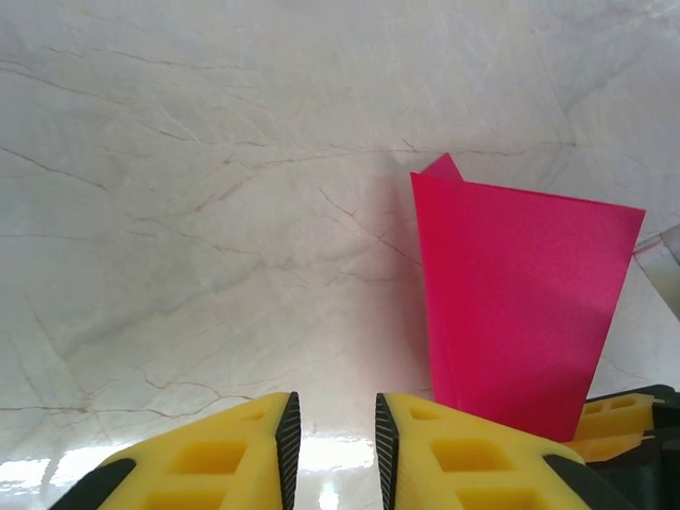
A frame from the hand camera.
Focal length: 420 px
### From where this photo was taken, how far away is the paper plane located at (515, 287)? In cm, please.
14.6 cm.

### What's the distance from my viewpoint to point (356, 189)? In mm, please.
161 mm.

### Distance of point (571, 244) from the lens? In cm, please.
13.9 cm.

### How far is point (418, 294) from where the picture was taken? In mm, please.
172 mm.

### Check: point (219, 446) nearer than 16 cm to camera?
Yes.

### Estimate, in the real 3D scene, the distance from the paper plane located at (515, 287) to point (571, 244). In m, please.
0.023 m.

